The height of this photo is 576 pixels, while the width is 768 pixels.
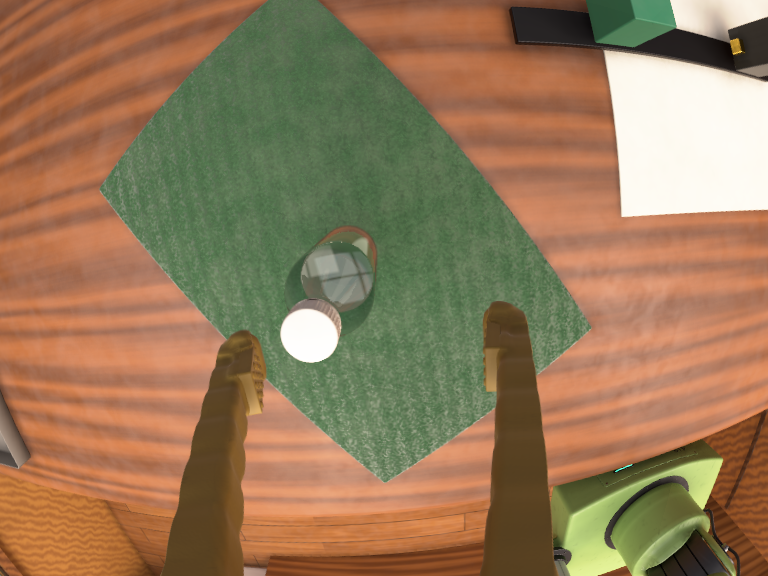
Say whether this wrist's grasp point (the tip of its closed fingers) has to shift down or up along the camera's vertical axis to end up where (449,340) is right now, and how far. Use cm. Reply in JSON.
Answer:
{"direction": "down", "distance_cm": 4.2}

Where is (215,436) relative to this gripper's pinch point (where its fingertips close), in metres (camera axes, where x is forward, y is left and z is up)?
(-0.076, 0.041, -0.017)

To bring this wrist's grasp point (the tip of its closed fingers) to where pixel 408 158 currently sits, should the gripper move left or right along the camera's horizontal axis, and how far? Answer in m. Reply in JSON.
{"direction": "right", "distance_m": 0.033}

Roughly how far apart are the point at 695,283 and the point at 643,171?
205mm

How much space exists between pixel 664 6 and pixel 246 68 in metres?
0.478

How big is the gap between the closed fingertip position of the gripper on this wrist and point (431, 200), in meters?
0.306

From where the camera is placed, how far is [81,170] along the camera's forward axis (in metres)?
0.434

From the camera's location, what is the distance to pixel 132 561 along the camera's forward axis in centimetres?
164.9

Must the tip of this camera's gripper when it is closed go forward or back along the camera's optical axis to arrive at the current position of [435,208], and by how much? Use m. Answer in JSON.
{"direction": "forward", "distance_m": 0.276}

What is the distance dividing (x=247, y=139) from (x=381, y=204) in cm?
17.8

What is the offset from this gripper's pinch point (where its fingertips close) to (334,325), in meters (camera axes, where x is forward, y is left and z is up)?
(0.037, 0.021, 0.004)

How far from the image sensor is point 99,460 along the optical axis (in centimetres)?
56.4

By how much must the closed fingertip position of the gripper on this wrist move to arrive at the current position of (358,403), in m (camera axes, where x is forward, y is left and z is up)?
(0.341, 0.029, -0.130)

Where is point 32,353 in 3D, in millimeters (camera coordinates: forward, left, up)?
(509, 635, -118)

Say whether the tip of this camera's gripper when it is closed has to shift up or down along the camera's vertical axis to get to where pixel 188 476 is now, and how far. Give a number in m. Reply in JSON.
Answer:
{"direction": "down", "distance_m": 0.021}

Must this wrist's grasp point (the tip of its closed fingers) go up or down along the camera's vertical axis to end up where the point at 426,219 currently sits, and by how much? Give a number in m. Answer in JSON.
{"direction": "up", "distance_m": 0.103}

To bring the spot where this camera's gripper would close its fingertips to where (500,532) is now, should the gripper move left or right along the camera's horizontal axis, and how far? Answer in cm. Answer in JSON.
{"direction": "right", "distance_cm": 2.6}

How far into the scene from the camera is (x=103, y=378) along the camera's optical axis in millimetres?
517

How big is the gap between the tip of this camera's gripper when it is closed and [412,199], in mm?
303

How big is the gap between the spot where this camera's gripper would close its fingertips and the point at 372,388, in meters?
0.352
